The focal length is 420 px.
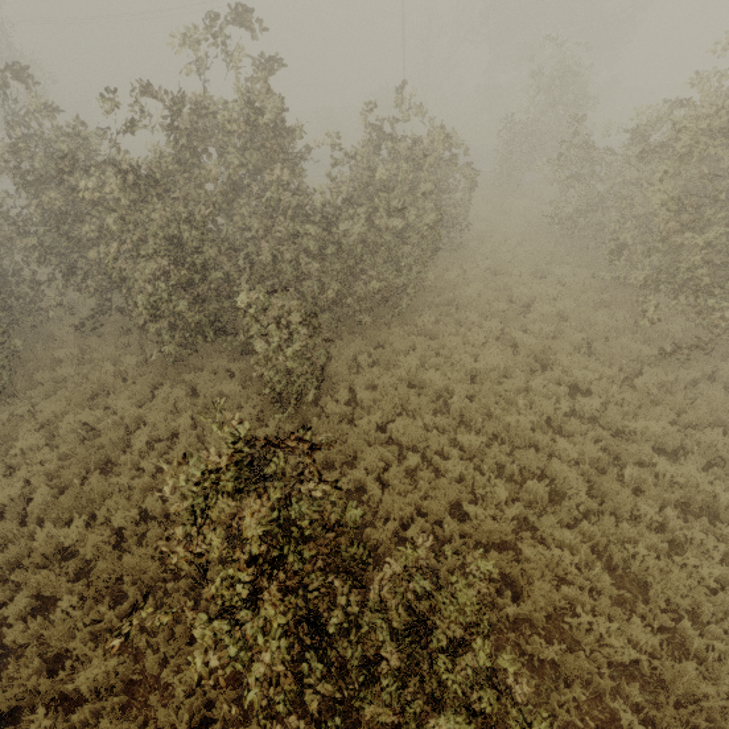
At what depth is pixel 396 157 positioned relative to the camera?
500 inches

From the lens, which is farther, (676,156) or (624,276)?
(624,276)

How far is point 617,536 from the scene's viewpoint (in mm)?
7108

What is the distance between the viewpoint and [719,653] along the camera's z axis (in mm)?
5914

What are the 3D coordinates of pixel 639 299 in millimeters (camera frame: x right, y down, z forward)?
(7040, -1685, 10961)

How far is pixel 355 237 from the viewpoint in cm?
1087

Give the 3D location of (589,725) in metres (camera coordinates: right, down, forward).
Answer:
(2.83, 4.54, 5.45)

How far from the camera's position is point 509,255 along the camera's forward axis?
1519 cm

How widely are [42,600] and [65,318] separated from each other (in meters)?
9.98

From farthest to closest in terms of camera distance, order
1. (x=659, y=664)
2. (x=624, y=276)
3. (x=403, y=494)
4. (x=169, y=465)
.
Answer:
(x=624, y=276), (x=169, y=465), (x=403, y=494), (x=659, y=664)

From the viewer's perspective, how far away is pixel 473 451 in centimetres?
888

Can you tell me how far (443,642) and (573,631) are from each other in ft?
11.0

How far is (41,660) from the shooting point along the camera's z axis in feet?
20.8

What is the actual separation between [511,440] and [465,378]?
196 cm

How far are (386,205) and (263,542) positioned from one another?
880 cm

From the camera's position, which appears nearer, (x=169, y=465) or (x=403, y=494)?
(x=403, y=494)

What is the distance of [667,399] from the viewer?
30.6ft

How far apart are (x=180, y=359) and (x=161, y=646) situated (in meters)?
6.85

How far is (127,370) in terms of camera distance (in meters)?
11.7

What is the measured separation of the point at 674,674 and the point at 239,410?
356 inches

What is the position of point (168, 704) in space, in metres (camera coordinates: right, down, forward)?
(-2.63, 4.55, 5.66)

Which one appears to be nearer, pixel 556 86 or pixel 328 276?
pixel 328 276

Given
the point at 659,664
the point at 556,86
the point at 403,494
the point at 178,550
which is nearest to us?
the point at 178,550
